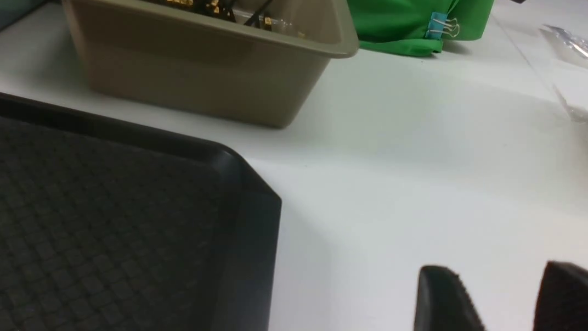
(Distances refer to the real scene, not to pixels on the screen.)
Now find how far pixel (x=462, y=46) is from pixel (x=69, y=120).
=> A straight line from pixel (x=69, y=120) to pixel (x=462, y=46) would be 56.2 centimeters long.
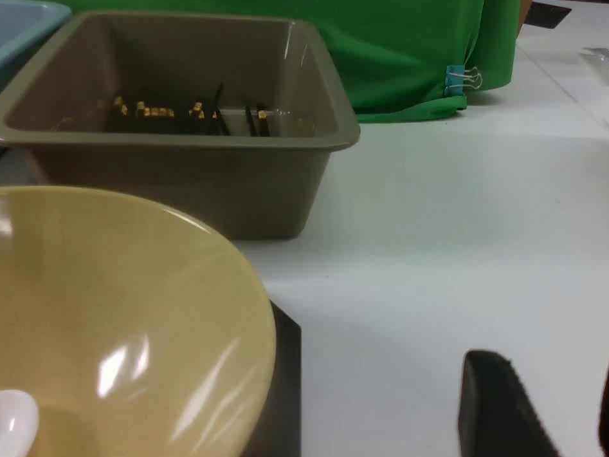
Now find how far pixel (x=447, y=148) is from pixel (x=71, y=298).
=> A straight line from pixel (x=71, y=298) to pixel (x=447, y=148) would be 40.2 centimeters long.
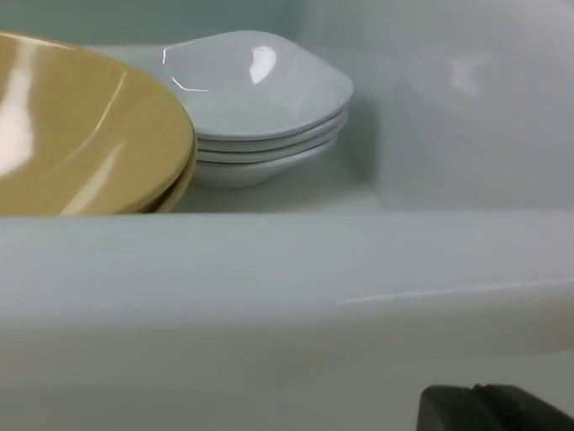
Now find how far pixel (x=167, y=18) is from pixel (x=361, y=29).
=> A straight line from pixel (x=361, y=29) to pixel (x=167, y=18) would be 17.4 centimeters long.
